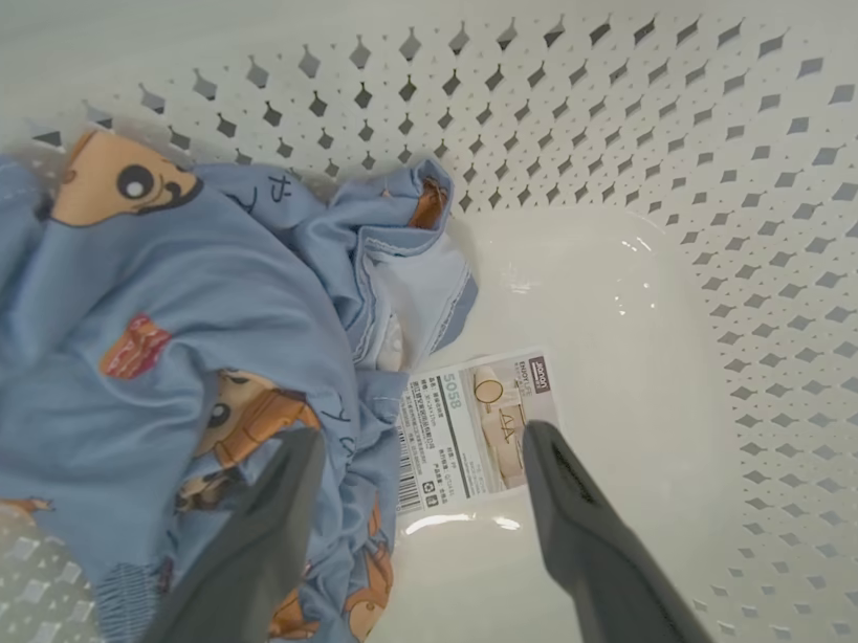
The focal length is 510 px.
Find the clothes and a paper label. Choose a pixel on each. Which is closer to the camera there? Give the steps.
Clothes: pixel (116, 329), depth: about 12.7 cm
Paper label: pixel (476, 422), depth: about 21.0 cm
Comparison: 12.7 < 21.0
Answer: clothes
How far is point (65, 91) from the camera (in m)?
0.10
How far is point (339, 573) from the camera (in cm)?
17.8
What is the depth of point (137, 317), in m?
0.13
